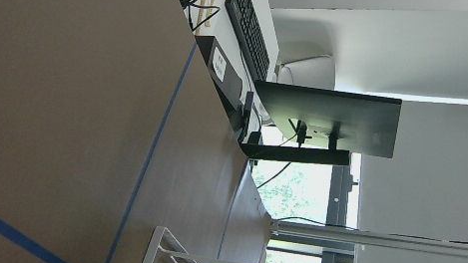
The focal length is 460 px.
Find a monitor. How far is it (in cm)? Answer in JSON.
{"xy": [342, 121], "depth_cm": 110.4}
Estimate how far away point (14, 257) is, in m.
0.414
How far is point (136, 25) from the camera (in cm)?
59.6
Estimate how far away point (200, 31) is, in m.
1.056
